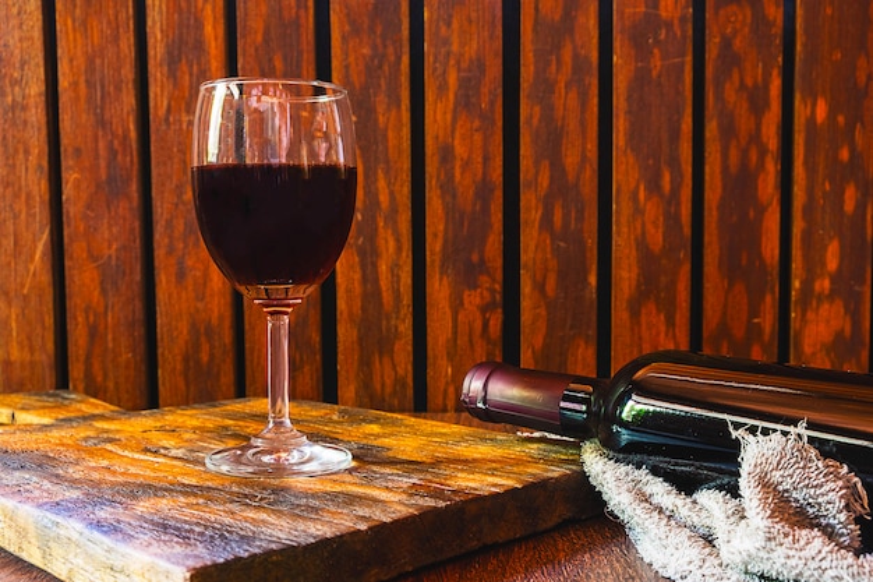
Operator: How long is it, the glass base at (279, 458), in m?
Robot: I'd put the glass base at (279, 458) at 0.064 m.
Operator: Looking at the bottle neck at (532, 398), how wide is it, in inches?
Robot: 1.0 in wide.
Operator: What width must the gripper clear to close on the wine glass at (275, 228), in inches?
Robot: I'd estimate 2.6 in.
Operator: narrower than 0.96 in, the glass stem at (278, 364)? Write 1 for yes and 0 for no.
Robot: 1
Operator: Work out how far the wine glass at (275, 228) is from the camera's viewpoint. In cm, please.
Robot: It's 65.2 cm away.
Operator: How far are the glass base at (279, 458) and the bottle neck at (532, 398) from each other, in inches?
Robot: Close to 4.7 in.
